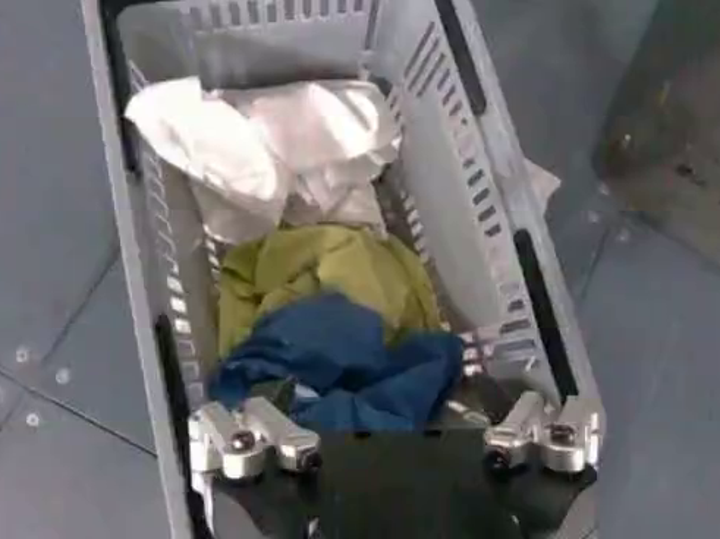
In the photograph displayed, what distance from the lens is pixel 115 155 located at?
35.4 cm

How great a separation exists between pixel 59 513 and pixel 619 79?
2.840 feet

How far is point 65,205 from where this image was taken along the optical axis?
546 millimetres

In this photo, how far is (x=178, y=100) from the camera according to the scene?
0.394 metres

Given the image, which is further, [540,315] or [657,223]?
[657,223]

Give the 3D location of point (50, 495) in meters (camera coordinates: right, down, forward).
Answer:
(-0.302, 0.221, 0.472)

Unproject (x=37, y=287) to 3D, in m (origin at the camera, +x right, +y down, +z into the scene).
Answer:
(-0.345, 0.020, 0.522)

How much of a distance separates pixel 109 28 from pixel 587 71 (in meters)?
0.606

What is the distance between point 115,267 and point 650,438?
0.651 m

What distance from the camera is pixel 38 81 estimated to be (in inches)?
22.73

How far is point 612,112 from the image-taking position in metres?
0.667

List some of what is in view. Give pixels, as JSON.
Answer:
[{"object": "green cloth", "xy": [317, 270]}, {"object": "grey laundry basket", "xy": [478, 191]}, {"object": "blue cloth", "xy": [340, 359]}, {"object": "white cloth", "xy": [267, 134]}]

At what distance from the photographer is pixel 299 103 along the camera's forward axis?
47.5 cm

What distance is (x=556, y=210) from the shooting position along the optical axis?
0.623 meters

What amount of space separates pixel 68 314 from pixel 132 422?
13.6cm

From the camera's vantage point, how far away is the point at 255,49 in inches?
19.12

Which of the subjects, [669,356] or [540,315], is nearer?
[540,315]
